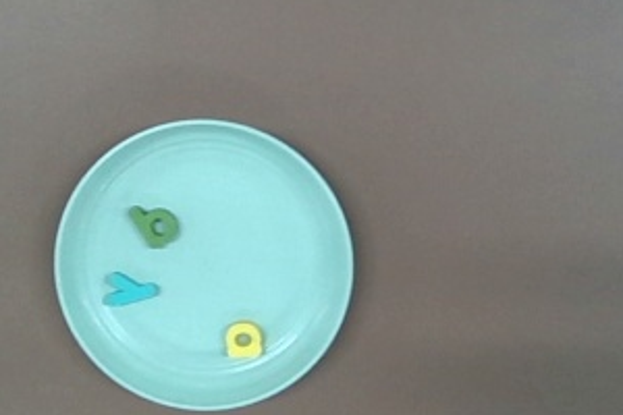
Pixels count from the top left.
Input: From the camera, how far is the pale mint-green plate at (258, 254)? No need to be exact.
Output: 55 cm
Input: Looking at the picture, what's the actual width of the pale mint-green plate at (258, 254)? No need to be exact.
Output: 20 cm
